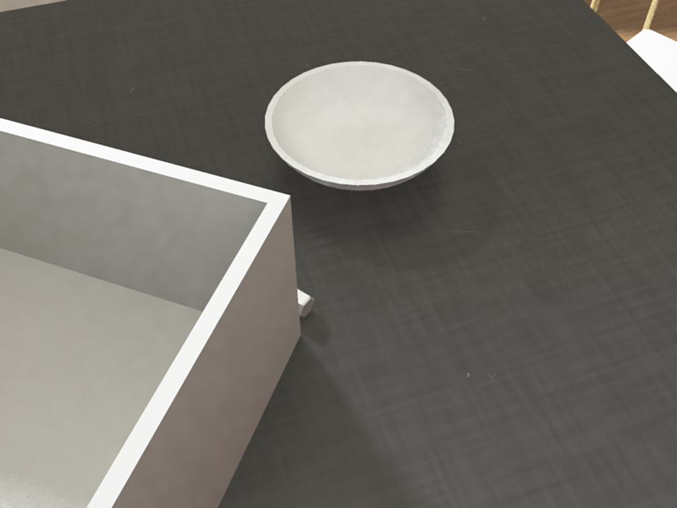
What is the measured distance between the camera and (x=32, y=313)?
0.932 feet

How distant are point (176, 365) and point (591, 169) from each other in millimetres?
228

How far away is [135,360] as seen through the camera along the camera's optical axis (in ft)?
0.887

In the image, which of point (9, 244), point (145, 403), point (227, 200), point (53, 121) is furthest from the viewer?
point (53, 121)

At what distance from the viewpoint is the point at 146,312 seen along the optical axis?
284mm

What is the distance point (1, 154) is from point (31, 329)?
6.8 cm

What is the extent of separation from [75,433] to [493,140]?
0.730 feet

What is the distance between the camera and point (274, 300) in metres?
0.237

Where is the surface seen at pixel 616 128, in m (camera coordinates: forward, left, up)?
(0.356, -0.134, 0.061)

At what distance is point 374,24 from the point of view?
41.3cm

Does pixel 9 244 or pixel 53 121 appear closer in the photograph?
pixel 9 244

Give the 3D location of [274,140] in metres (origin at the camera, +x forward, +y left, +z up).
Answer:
(0.322, 0.028, 0.049)

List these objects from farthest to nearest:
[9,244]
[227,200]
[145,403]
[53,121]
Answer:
[53,121] > [9,244] > [145,403] > [227,200]

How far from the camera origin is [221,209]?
0.761 feet

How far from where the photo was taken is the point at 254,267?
210mm

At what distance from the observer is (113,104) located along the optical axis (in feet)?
1.211

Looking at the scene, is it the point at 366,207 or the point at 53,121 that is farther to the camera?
the point at 53,121

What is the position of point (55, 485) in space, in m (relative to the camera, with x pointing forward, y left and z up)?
(0.240, 0.092, -0.075)

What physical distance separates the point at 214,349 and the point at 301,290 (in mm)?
100

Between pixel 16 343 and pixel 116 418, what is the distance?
0.173ft

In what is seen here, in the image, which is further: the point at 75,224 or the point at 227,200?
the point at 75,224

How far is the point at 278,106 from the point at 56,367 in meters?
0.150

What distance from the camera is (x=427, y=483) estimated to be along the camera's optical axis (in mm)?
243
